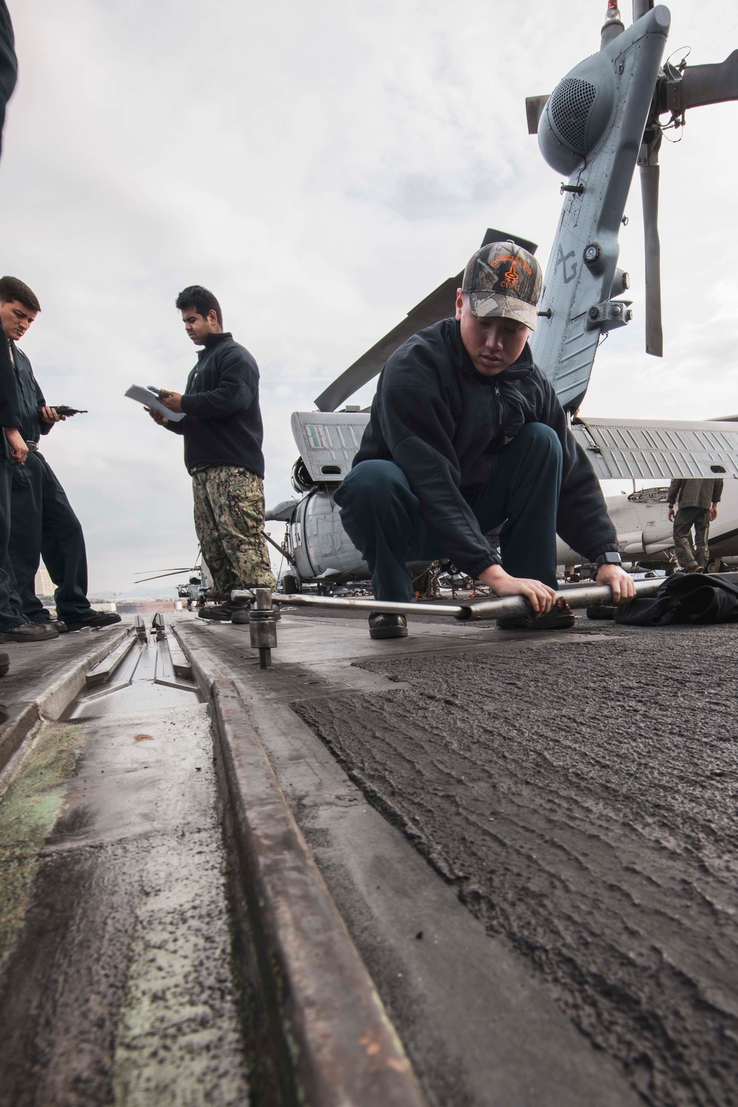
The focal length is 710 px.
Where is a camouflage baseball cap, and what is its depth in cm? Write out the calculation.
Position in the image: (503, 283)
Opposite edges: (477, 250), (534, 329)
Span in the image = √((534 − 477)² + (329 − 250)²) = 97 px
Actual span ≈ 21.8 cm
Depth = focal length × actual span / span in the image = 710 × 21.8 / 97 = 159.6 cm
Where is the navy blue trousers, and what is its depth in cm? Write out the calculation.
Position in the image: (492, 507)
Opposite edges: (349, 533), (556, 496)
Span in the image = √((556 − 349)² + (533 − 496)²) = 210 px
Actual span ≈ 55.3 cm
Depth = focal length × actual span / span in the image = 710 × 55.3 / 210 = 187.0 cm
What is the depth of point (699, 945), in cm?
58.8
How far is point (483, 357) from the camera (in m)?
1.664
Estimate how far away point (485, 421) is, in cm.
174.6
